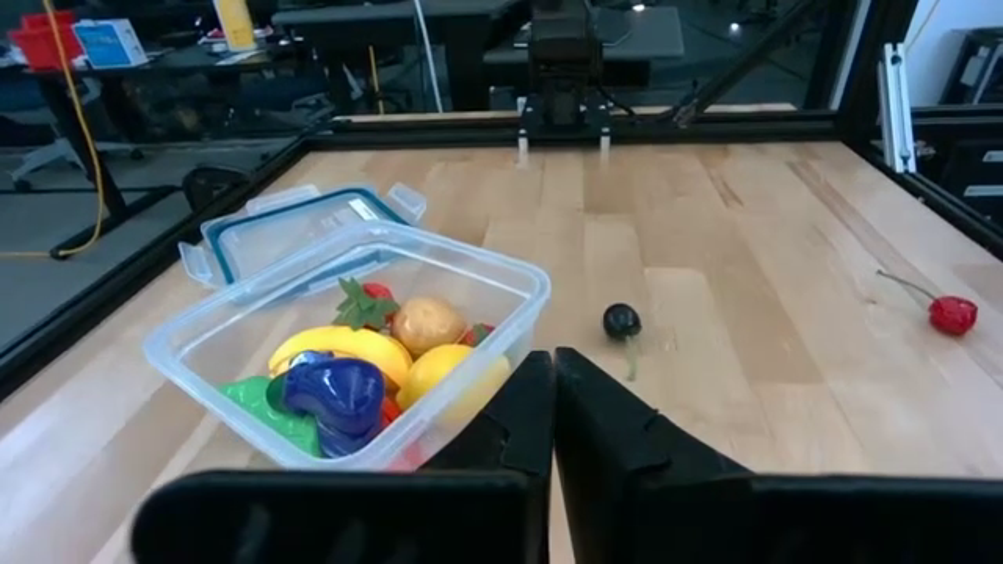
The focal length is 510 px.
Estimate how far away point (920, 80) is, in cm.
288.3
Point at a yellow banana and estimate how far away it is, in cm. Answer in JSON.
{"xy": [367, 345], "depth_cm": 30.6}
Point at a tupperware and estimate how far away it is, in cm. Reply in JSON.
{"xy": [221, 361], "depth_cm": 34.7}
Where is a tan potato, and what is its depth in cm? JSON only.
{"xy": [430, 326], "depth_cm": 31.5}
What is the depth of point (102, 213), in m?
2.399
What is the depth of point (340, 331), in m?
0.317
